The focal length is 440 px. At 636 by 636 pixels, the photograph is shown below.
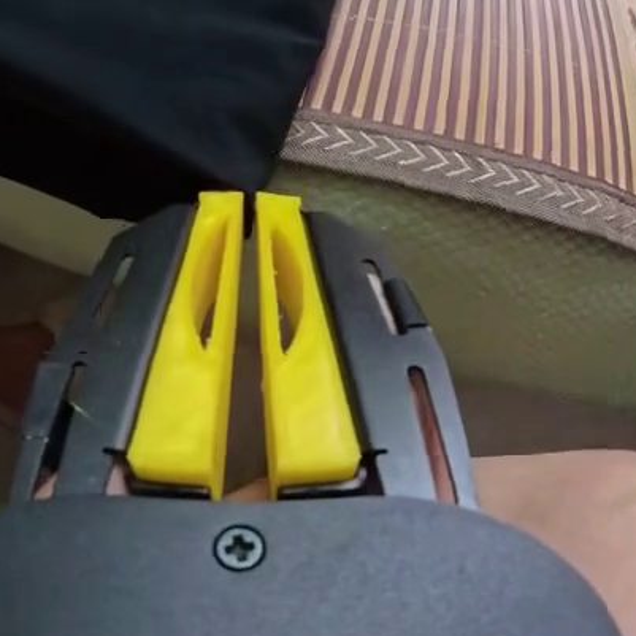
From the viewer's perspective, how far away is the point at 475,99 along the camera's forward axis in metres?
0.225

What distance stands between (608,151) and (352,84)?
0.160m

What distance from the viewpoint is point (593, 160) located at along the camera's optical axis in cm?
22.2

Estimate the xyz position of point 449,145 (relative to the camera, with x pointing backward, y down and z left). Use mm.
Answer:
(-221, -89, -73)

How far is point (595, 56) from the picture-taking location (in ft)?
0.769

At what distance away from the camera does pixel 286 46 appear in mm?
213

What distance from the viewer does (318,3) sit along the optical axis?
0.224 m

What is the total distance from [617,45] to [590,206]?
142mm

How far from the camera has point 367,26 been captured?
23.3 cm

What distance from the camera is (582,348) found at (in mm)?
254

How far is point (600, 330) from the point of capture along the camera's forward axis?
24.4 cm

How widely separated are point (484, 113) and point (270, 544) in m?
0.242

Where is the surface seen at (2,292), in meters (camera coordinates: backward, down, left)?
(-0.665, -0.019, 0.555)

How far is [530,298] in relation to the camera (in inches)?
9.36

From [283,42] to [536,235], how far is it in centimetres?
17.5

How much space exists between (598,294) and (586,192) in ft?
0.188

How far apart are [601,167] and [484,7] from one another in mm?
130

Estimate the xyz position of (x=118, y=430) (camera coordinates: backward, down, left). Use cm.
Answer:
(-6.6, 1.9, 3.1)
